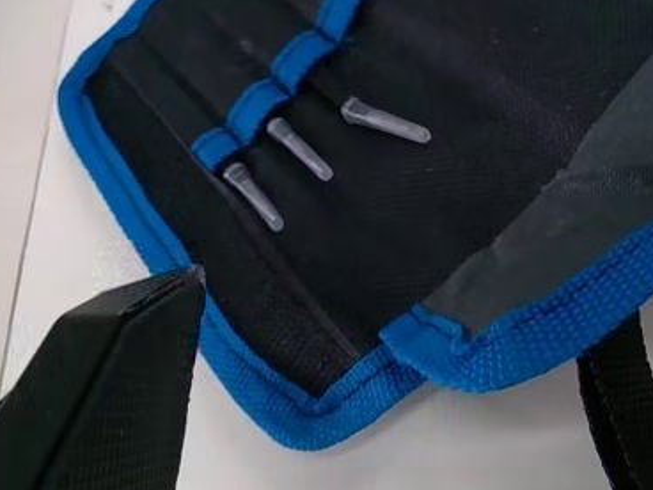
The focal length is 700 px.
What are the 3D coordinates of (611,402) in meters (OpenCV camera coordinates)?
(0.039, 0.021, 0.093)

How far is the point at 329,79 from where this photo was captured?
17.2 centimetres

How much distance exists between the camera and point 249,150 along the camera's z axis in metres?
0.18

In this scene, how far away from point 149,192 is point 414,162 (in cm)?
8.0

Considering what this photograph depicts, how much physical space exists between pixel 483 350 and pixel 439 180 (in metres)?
0.06

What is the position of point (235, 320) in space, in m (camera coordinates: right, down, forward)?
(-0.020, 0.017, 0.160)

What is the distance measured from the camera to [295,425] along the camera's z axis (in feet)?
0.46

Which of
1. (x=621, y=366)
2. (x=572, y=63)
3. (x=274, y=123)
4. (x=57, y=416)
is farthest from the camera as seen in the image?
(x=274, y=123)

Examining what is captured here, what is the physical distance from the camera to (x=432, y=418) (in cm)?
13.3

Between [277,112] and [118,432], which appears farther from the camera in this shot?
[277,112]

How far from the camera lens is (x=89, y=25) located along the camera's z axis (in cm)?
23.8

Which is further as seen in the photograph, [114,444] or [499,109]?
[499,109]

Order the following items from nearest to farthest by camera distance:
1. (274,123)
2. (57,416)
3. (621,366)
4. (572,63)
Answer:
(57,416) < (621,366) < (572,63) < (274,123)

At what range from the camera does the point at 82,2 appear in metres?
0.25

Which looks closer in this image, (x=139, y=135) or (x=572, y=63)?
(x=572, y=63)

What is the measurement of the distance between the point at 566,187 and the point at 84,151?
15.1cm

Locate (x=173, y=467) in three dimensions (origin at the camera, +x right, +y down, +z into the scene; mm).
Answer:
(-19, 27, 88)

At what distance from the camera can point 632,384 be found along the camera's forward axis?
94 millimetres

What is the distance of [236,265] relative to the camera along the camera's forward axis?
0.546 ft

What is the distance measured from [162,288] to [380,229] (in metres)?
0.07

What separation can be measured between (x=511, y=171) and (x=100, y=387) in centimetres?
9.4

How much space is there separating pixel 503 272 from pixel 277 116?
89 millimetres

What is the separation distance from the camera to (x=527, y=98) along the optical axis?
13.7 cm
